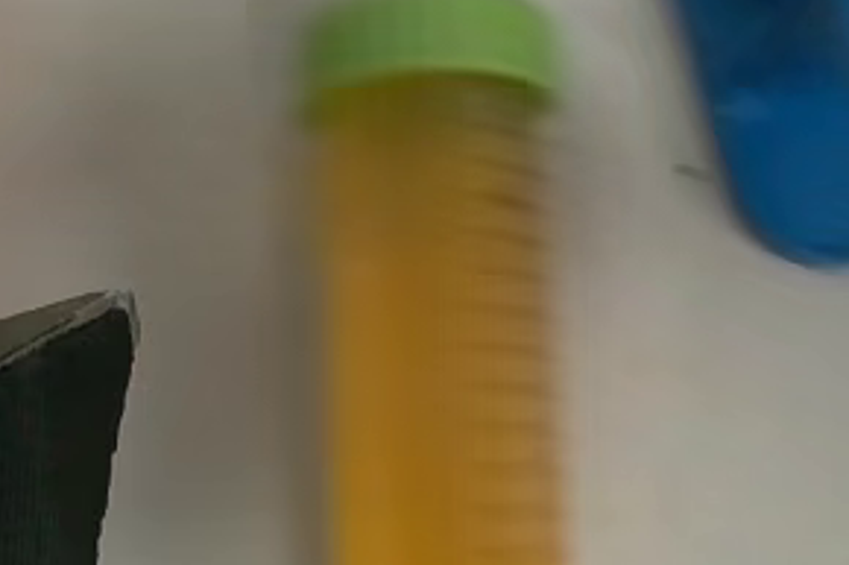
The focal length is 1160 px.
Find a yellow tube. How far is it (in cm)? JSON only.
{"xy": [428, 74], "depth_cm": 14.7}
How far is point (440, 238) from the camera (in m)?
0.144
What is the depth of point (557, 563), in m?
0.144
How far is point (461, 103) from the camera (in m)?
0.148
